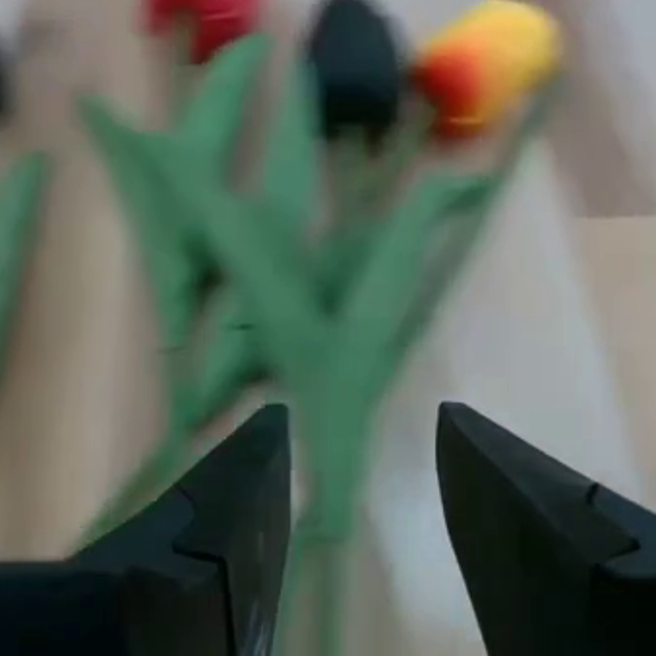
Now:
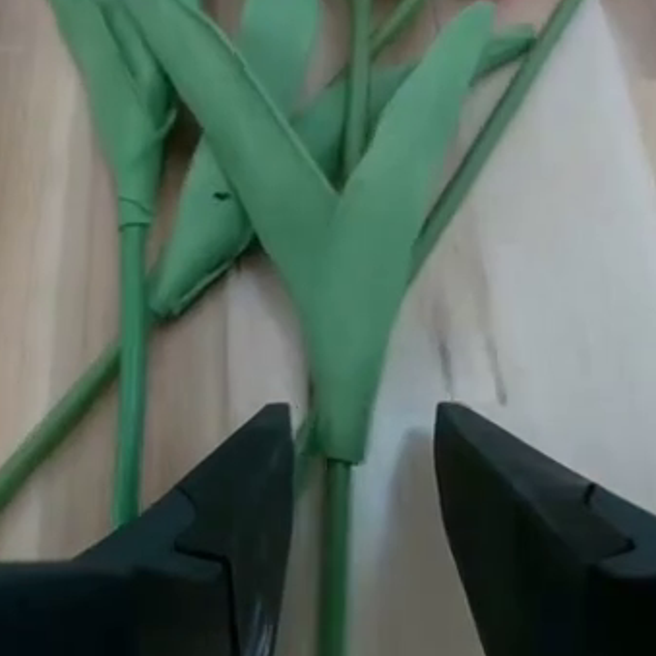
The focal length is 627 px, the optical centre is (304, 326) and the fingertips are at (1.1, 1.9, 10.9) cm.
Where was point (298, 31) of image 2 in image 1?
[298, 194]
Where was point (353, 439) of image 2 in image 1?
[342, 518]
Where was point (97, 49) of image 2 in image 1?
[146, 207]
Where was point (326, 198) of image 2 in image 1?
[322, 321]
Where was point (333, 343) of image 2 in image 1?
[328, 440]
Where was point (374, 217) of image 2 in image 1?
[361, 334]
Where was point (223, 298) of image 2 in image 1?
[239, 411]
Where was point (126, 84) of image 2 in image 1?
[167, 241]
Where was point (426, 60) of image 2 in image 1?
[400, 210]
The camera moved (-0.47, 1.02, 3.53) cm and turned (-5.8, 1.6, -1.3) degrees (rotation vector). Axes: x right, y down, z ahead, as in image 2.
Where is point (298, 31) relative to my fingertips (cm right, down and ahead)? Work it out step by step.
In image 1: (298, 194)
Lens distortion: small
Without the rotation = (298, 194) rotated by (5.8, -1.6, 1.3) degrees = (284, 126)
Parallax in y = 126 - 31 = 95 px
Pixels from centre = 126 - 326 = -200 px
Depth = (focal length * move down - pixels from centre * move ahead) / parallax = (627 * 1.02 - (-200) * 3.53) / 95 = (639.54 - (-706)) / 95 = 1345.54 / 95 = 14.2 cm
Right of the camera = (x - centre x) * depth / focal length = (298 - 304) * 14.2 / 627 = -0.1 cm
Down from the camera = (y - centre y) * depth / focal length = (31 - 326) * 14.2 / 627 = -6.7 cm
From the fingertips = (right, down, depth) - fingertips = (-0.1, -6.7, 14.2) - (1.1, 1.9, 10.9) = (-1.2, -8.6, 3.3) cm
Would closing now pinch that exact spot? no
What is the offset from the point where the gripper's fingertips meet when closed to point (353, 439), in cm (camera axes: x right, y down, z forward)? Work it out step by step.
In image 1: (342, 518)
Lens distortion: small
Without the rotation = (342, 518) rotated by (5.8, -1.6, 1.3) degrees = (320, 451)
Parallax in x = 320 - 353 = -33 px
Pixels from centre = 320 - 304 = 16 px
Depth = (focal length * move right - pixels from centre * move ahead) / parallax = (627 * (-0.47) - 16 * 3.53) / (-33) = (-294.69 - 56.48) / (-33) = -351.17 / (-33) = 10.6 cm
Right of the camera = (x - centre x) * depth / focal length = (353 - 304) * 10.6 / 627 = 0.8 cm
Down from the camera = (y - centre y) * depth / focal length = (439 - 326) * 10.6 / 627 = 1.9 cm
From the fingertips = (right, down, depth) - fingertips = (0.8, 1.9, 10.6) - (1.1, 1.9, 10.9) = (-0.3, 0.0, -0.3) cm
Would closing now pinch that exact spot? yes
